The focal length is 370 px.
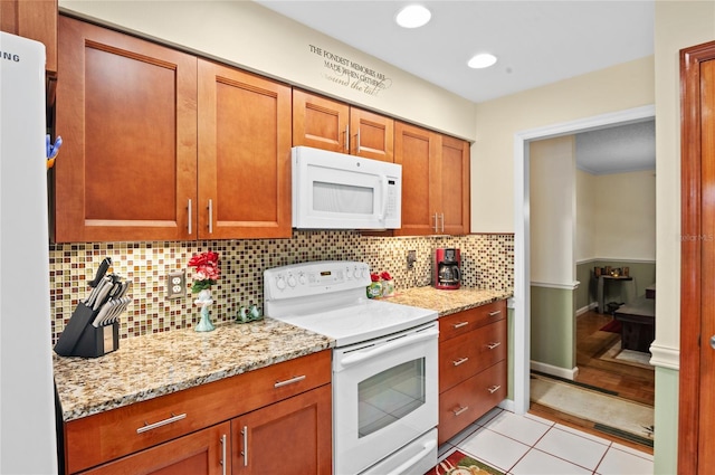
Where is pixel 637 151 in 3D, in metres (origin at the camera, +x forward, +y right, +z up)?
(4.89, 3.68, 1.13)

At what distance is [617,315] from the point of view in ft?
13.4

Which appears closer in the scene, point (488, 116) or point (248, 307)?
point (248, 307)

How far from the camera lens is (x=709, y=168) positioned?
1502 mm

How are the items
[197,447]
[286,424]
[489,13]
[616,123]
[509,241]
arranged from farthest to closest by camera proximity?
[509,241] > [616,123] > [489,13] > [286,424] > [197,447]

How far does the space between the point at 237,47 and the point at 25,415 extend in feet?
4.95

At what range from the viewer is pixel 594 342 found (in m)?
4.52

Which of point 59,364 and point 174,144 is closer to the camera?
point 59,364

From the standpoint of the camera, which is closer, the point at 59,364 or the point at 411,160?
the point at 59,364

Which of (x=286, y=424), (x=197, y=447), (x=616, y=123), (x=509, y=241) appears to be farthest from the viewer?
(x=509, y=241)

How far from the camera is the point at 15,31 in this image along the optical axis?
0.90 metres

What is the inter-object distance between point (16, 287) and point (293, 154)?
1274 millimetres

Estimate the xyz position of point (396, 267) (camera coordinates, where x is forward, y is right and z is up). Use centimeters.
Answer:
(288, 30, -23)

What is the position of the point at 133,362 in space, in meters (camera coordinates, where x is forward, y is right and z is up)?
(1.33, -0.80, -0.45)

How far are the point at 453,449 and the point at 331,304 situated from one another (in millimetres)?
1219

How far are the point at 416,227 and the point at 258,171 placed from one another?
1223mm

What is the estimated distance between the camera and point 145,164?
1450 millimetres

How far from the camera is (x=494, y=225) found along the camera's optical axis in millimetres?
2949

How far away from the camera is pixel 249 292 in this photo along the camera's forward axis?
201 cm

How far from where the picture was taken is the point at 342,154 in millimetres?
1999

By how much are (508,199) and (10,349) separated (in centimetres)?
287

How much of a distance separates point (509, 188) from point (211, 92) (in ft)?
7.24

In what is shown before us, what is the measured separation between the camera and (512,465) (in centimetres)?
219
